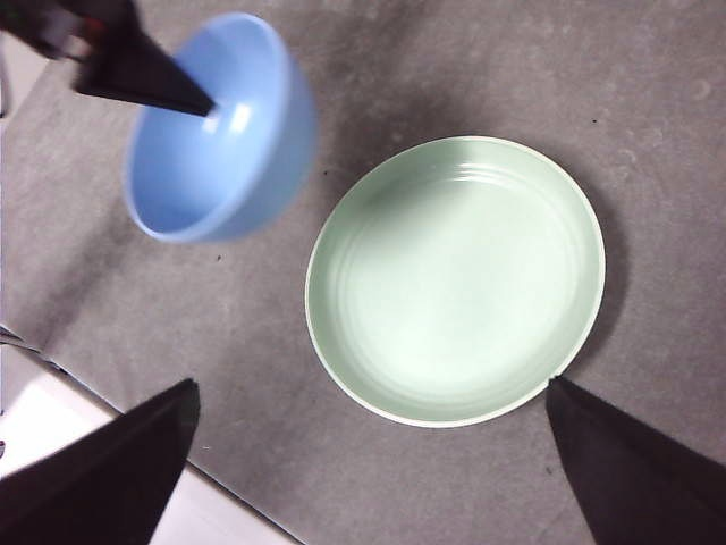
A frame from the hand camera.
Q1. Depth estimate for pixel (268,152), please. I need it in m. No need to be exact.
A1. about 0.26 m

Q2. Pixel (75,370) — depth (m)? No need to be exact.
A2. about 0.48 m

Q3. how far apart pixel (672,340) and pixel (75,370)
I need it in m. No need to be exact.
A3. about 0.48 m

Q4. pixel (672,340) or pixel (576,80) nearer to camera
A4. pixel (672,340)

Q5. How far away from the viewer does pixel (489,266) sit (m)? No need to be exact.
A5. about 0.34 m

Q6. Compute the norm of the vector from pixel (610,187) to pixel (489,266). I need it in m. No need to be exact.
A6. about 0.09 m

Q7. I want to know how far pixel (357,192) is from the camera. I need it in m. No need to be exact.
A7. about 0.38 m

